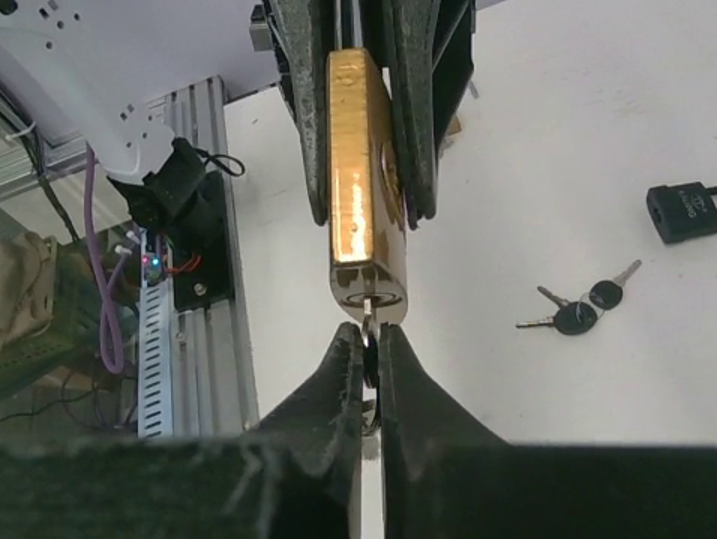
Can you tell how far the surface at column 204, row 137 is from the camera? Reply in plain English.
Roughly 81.7 centimeters.
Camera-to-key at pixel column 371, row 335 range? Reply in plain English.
Close to 13.3 centimeters.
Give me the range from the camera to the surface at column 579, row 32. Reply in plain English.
About 72.4 centimeters.
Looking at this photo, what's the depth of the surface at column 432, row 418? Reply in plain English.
Roughly 8.7 centimeters from the viewpoint.
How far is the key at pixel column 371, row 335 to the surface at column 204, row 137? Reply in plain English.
74.5 centimeters
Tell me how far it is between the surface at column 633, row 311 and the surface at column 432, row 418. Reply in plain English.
The distance is about 48.3 centimeters.
